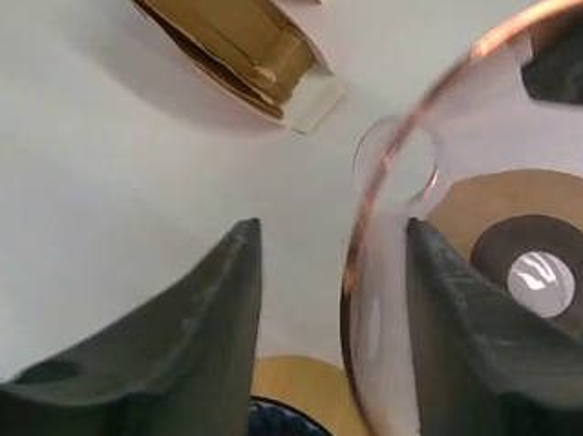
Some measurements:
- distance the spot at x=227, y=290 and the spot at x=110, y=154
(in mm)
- 460 mm
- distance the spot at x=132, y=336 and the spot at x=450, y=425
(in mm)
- 42 mm
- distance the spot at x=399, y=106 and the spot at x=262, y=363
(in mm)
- 234 mm
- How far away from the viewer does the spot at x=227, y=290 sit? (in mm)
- 106 mm
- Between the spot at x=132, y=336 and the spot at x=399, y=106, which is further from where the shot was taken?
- The spot at x=399, y=106
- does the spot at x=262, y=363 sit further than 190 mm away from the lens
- Yes
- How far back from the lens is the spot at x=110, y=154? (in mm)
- 545 mm
